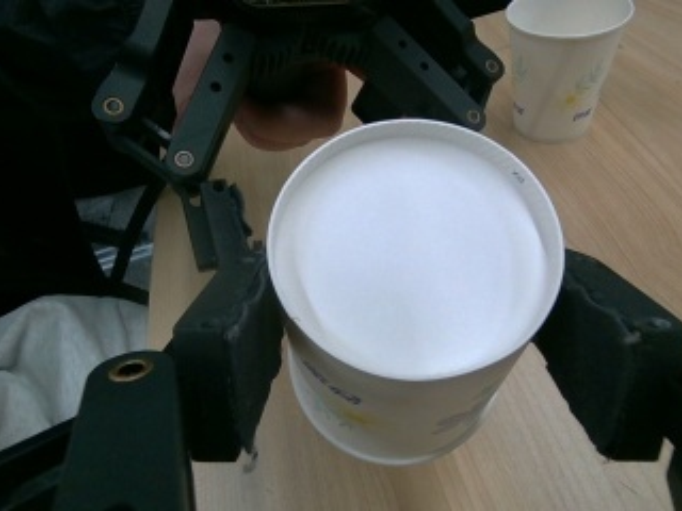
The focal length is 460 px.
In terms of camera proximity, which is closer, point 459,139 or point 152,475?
point 152,475

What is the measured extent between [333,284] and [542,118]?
27.6 centimetres

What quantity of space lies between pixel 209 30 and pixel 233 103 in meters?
0.03

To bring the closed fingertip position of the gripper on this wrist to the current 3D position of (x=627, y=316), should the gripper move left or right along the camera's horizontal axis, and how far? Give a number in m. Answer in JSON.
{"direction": "right", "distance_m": 0.029}

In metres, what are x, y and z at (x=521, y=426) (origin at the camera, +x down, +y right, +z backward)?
(0.076, 0.080, -0.200)

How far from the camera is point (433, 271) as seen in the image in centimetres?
8.5

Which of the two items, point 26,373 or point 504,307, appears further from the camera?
point 26,373

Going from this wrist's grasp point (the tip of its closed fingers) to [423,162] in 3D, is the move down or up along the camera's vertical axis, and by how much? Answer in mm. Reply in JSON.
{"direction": "up", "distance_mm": 26}

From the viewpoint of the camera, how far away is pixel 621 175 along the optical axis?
0.28m

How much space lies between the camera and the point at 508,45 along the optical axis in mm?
408

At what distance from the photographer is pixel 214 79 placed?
0.446ft

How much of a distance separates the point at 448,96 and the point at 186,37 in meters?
0.09

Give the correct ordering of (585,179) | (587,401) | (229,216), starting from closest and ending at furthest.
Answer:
(587,401) < (229,216) < (585,179)

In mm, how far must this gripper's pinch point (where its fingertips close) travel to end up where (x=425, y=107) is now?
72

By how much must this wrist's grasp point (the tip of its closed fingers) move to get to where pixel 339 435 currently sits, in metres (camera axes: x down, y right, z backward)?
(0.038, -0.016, -0.003)

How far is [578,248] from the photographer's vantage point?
254 mm

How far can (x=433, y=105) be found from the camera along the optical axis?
6.02 inches

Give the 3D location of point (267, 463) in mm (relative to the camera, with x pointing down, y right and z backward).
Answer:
(96, -34, -216)

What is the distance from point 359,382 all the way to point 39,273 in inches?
13.87

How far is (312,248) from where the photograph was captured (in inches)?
3.49

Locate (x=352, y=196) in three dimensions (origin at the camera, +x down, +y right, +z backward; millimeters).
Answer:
(-12, 2, -92)

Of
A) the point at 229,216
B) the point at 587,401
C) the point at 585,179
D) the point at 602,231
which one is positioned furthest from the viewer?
the point at 585,179

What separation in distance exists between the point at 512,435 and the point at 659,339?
5.99 inches

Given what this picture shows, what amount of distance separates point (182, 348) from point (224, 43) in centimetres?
10.4

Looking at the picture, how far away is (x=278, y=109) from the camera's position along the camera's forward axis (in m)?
0.18

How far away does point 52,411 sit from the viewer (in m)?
0.26

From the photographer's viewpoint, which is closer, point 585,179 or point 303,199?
point 303,199
